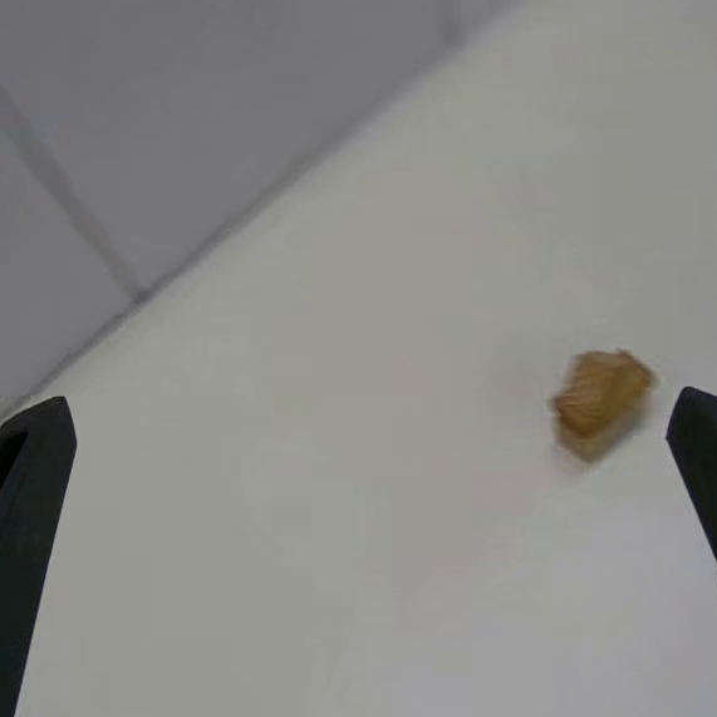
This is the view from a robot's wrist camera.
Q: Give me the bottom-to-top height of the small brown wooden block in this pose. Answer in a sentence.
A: It stands 50 millimetres high.
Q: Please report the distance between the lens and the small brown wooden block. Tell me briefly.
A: Roughly 520 millimetres.
